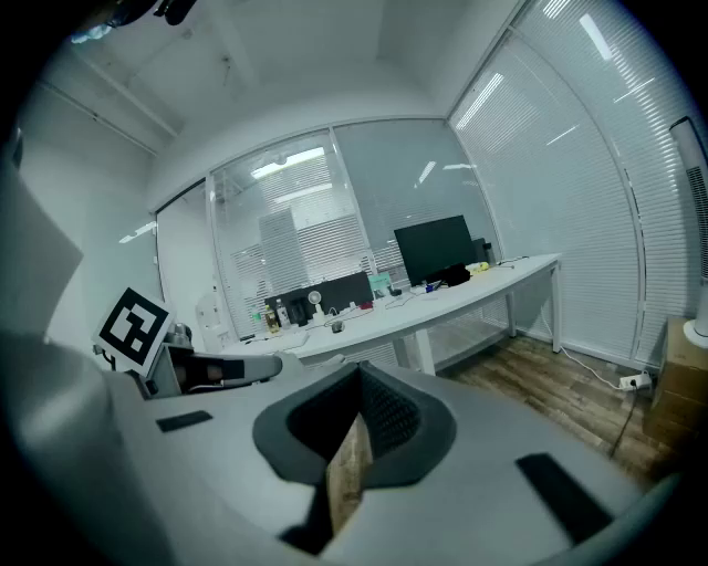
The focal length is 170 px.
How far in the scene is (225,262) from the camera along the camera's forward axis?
1.203 metres

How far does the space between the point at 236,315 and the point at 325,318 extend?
795 mm

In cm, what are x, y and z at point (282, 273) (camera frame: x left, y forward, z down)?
(57.8, 123.4, -6.4)

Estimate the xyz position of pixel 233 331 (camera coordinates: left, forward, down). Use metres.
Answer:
(1.032, 1.188, 0.413)

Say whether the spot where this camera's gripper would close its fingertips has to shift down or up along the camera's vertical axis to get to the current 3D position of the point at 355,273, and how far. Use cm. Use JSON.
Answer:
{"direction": "up", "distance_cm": 11.3}

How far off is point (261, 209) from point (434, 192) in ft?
4.872

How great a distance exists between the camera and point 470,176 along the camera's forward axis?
1.309 m

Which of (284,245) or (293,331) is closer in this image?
(293,331)

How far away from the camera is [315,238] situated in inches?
49.11

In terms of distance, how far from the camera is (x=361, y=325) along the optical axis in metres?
0.784

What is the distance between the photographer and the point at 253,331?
121.4 cm

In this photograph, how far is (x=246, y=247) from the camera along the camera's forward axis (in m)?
1.218

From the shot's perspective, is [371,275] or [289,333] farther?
[371,275]

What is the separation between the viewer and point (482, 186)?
1275 mm

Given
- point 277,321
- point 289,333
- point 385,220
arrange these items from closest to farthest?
1. point 289,333
2. point 277,321
3. point 385,220

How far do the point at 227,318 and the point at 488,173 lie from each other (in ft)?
8.740

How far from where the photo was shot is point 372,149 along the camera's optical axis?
126.6 cm

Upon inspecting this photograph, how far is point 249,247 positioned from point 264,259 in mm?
182

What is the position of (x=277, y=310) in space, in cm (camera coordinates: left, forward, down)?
(56.5, 110.7, 20.0)

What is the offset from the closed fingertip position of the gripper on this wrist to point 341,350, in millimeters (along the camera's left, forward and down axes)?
(56, 523, 220)

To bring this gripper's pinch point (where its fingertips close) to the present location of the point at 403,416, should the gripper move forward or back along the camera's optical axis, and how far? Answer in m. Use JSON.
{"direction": "back", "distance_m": 0.046}

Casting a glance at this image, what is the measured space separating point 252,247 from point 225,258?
0.286 meters

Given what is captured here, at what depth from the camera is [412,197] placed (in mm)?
1280

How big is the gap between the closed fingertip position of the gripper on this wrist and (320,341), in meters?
0.653

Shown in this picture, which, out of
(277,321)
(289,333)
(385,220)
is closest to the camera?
(289,333)

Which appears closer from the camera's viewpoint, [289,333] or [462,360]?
[289,333]

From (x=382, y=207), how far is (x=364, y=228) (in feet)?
0.770
